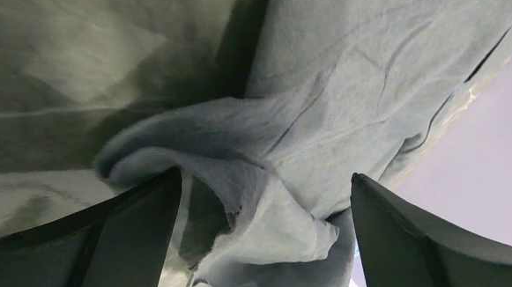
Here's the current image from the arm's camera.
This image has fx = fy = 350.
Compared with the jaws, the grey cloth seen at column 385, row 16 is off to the right.
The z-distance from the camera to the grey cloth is 13.3 cm.
